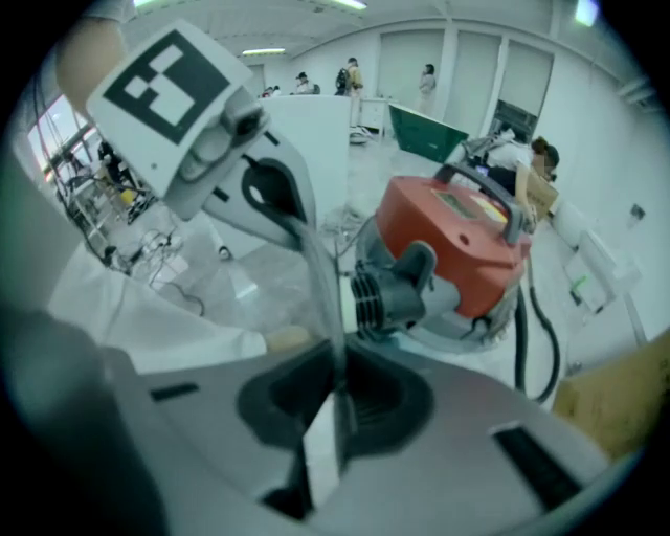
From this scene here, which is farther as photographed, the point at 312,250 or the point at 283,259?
the point at 283,259

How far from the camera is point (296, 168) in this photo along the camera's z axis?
12.8 cm

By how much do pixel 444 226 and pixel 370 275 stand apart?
0.082 m

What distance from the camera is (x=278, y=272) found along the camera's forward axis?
0.634 m

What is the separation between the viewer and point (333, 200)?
885mm

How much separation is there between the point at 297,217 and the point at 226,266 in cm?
69.7

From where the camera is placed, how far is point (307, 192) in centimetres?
14.4

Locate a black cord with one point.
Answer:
[520, 337]

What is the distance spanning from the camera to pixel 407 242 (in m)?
0.155

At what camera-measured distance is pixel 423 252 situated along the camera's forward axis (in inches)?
4.25

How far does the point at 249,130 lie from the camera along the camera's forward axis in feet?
0.278

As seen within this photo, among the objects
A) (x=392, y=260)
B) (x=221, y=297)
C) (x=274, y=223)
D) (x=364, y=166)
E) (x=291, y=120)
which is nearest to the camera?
(x=274, y=223)

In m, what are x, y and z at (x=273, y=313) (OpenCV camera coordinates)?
(-0.239, 0.178, 0.530)

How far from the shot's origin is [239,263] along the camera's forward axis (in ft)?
2.153

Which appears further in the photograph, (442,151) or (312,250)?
(442,151)

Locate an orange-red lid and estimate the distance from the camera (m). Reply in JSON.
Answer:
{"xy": [451, 245], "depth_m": 0.115}

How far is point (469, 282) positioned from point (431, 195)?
0.352 ft

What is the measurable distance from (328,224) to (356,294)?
746 millimetres

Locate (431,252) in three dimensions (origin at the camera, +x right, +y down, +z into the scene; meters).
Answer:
(0.065, -0.008, 0.101)
